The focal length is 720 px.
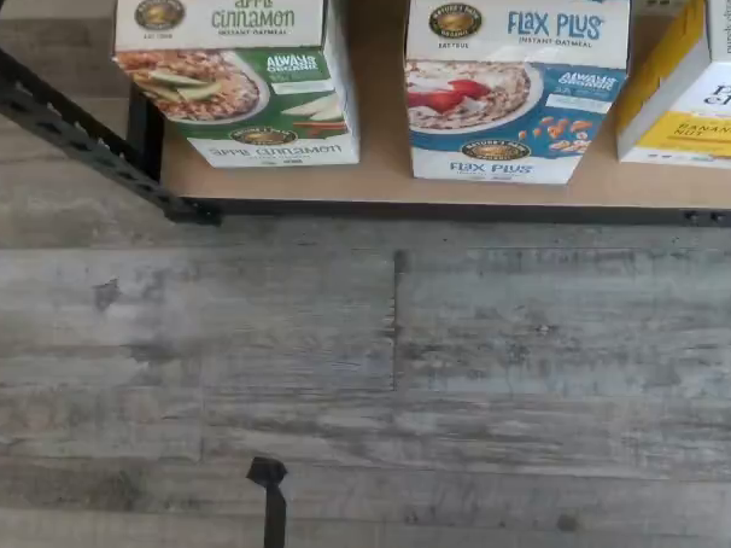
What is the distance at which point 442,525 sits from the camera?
2.114 ft

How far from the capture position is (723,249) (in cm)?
65.1

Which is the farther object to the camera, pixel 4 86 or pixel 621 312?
pixel 621 312

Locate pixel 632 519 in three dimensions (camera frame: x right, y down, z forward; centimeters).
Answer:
(23.2, 21.3, 62.6)

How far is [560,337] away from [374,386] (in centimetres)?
17.5

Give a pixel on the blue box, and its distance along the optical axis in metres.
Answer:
(515, 83), 0.429 metres

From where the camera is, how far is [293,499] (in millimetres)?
663

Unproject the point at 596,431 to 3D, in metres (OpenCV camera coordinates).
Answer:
(0.204, 0.139, 0.639)

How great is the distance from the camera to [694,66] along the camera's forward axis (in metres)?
0.425

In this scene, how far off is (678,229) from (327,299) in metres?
0.326

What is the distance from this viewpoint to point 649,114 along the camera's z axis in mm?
510

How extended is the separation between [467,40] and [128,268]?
0.434 metres

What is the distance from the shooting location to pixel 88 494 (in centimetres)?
68.5

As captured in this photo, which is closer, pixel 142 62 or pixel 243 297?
pixel 142 62

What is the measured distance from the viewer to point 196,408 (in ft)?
2.244

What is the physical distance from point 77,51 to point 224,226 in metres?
0.238

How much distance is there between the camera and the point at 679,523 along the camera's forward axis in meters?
0.622
